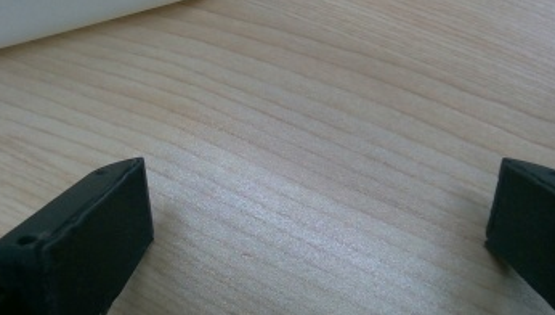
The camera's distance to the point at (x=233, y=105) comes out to 11.9 centimeters.
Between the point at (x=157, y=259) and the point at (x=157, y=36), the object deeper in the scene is the point at (x=157, y=36).
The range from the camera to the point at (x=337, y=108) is 11.7 centimeters.
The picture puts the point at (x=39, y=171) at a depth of 11.2 centimeters.
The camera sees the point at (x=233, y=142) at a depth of 11.4 centimeters.
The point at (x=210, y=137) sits 11.5 centimeters from the camera.
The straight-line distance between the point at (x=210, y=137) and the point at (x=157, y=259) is 4.0 centimeters.
